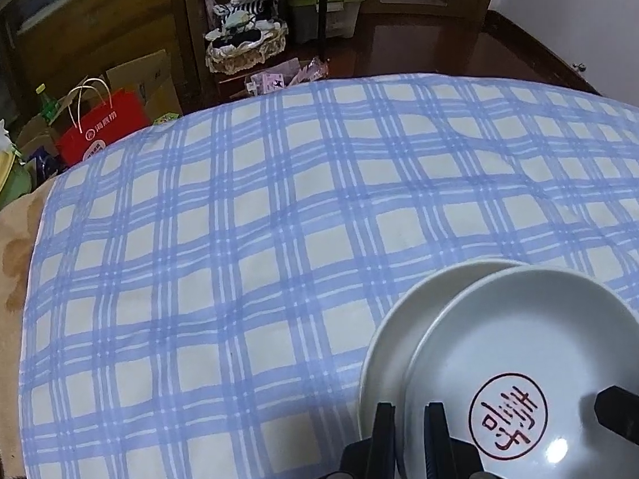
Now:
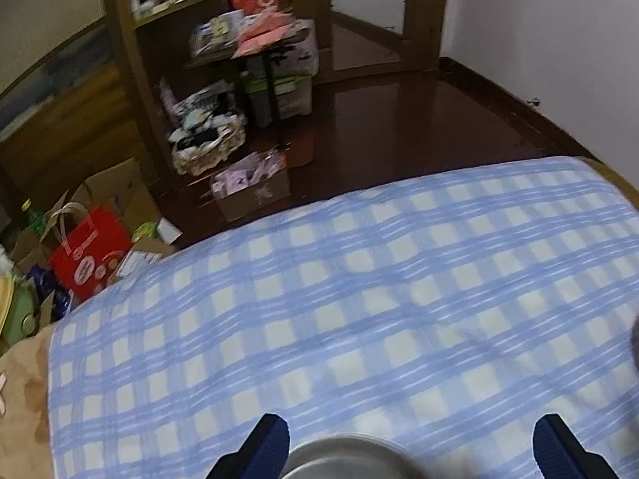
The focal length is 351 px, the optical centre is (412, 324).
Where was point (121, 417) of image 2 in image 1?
[129, 265]
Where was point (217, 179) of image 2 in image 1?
[252, 80]
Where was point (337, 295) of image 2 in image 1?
[446, 149]
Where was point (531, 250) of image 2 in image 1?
[626, 164]
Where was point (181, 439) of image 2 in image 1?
[217, 291]
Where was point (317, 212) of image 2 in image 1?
[411, 79]
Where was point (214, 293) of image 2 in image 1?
[289, 126]
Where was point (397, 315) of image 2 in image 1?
[515, 180]
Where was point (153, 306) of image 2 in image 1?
[198, 142]
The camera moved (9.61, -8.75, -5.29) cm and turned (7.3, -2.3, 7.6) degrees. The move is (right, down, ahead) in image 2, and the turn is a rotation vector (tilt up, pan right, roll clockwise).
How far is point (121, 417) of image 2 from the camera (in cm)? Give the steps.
In image 1: (129, 265)
Lens distortion: too large to triangulate
Depth ~ 26.0 cm
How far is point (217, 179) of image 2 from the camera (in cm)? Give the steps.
In image 1: (252, 80)
Lens distortion: too large to triangulate
Depth ~ 90.8 cm
